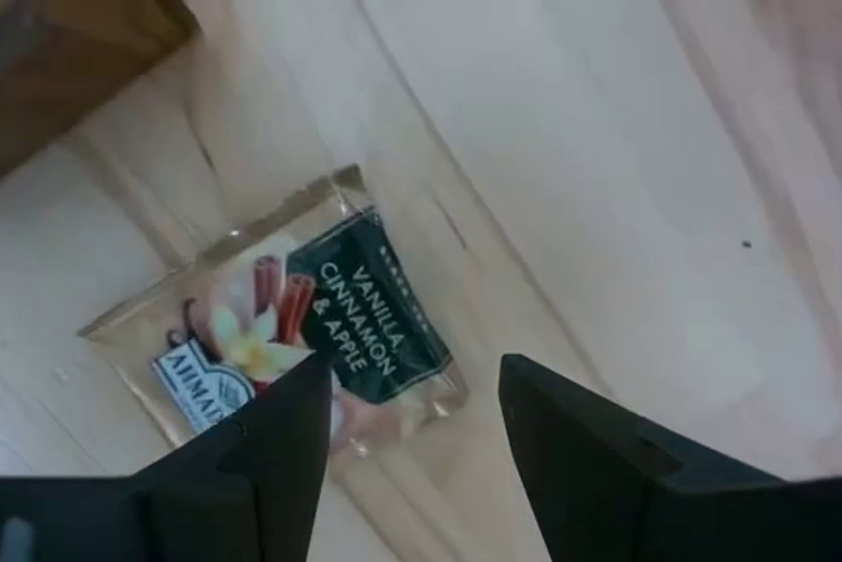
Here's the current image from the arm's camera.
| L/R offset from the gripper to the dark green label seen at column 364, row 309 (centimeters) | left 1.2 |
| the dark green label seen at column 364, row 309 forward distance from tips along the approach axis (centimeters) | 1.7 |
